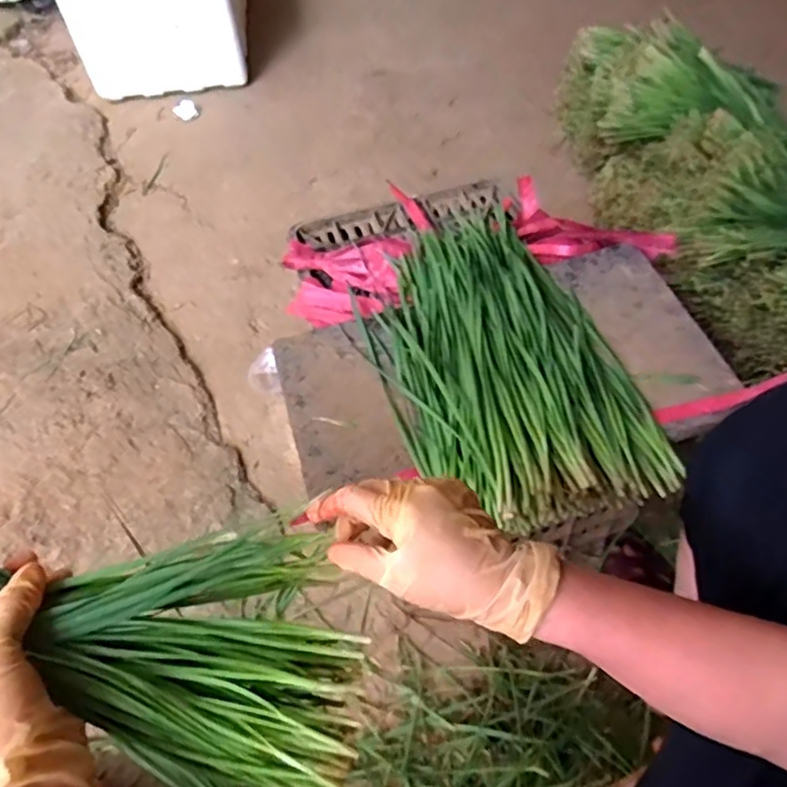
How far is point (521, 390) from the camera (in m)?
0.64
